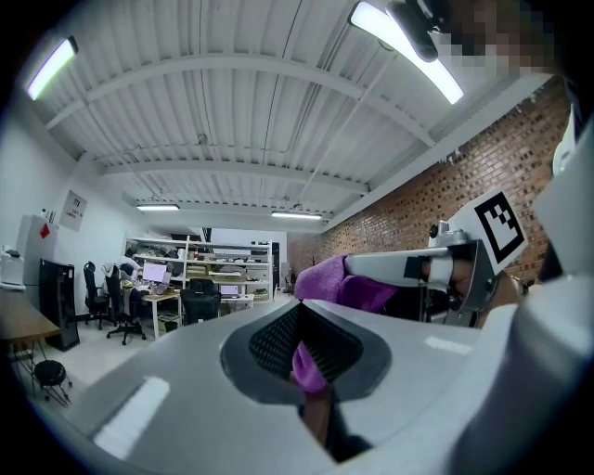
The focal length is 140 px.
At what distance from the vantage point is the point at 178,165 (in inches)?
74.78

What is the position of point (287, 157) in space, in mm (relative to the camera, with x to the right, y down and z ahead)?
(-263, -1230, 2308)

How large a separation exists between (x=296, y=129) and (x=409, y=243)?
2.554m

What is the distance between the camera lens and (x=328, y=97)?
1366 millimetres

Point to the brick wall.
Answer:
(436, 190)

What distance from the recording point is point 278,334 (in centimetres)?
7.3

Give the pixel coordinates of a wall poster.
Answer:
[73, 212]

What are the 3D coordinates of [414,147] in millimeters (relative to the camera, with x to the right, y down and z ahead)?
(2034, -1450, 1922)

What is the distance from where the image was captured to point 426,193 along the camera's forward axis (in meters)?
1.773

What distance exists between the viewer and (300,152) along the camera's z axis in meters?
2.232

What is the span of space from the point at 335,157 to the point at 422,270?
263.8 cm

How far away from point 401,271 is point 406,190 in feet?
9.049

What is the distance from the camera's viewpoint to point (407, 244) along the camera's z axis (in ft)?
6.629

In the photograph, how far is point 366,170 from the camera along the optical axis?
104.92 inches

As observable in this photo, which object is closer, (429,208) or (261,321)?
(261,321)

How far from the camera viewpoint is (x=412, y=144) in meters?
1.927

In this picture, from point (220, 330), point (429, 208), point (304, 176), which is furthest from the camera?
point (304, 176)

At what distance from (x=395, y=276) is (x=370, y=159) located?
9.479 ft

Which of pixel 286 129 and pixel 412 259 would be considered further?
pixel 286 129
